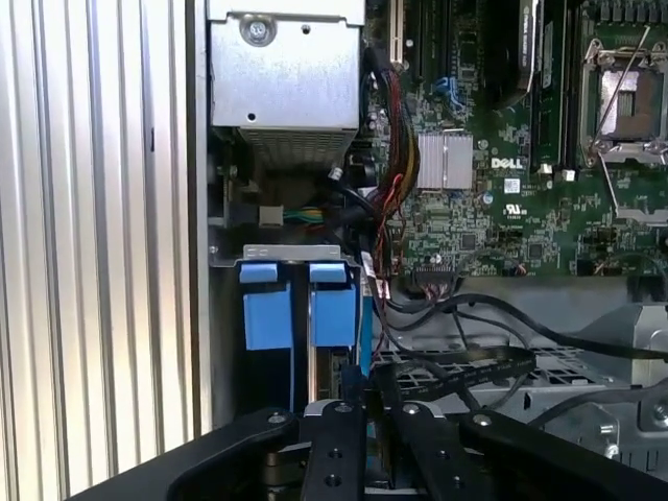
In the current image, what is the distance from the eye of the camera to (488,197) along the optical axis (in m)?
0.325

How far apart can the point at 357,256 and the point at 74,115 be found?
0.244 m

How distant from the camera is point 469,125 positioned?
326 millimetres

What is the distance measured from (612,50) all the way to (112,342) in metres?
0.464

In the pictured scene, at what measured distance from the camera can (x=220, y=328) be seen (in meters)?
0.201

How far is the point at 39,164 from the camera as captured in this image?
313mm

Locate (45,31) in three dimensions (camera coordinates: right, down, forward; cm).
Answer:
(-21.8, -17.0, 31.0)

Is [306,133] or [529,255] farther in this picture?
[529,255]

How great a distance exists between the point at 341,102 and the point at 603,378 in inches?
10.06

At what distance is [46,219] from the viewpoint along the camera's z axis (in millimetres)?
315

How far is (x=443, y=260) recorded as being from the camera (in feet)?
1.095

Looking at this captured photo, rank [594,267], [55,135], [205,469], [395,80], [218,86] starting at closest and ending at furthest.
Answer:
[205,469] < [218,86] < [395,80] < [55,135] < [594,267]

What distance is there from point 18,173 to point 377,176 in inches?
10.76

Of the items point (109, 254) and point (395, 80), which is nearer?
point (395, 80)

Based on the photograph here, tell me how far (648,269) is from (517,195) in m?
0.135

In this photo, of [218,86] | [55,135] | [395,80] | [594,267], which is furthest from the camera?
[594,267]

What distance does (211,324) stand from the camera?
7.10 inches

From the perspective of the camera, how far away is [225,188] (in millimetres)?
198

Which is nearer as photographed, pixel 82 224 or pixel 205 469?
pixel 205 469

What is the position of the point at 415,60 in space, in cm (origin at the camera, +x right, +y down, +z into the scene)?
(6.4, -15.1, 31.7)

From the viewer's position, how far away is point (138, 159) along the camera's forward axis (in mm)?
322

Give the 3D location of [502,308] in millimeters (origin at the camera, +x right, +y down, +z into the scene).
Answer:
(144, 45, 351)

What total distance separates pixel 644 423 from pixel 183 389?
1.099 ft
